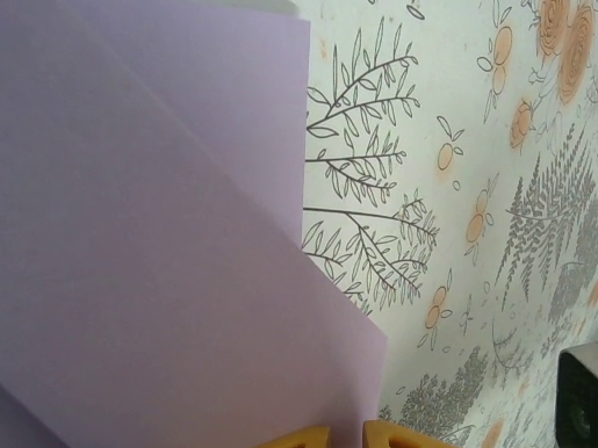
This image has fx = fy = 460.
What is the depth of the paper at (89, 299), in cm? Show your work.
Actual size ≈ 4.0 cm
Opposite edges: (2, 383), (221, 173)
Size in the image = √((221 − 2)² + (383 − 173)²) = 303 px
Distance from the camera = focal length × actual size ÷ size in the image = 460 × 4.0 ÷ 303 = 6.1 cm
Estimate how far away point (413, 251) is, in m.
0.139
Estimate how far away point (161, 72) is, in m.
0.064
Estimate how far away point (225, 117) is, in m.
0.074
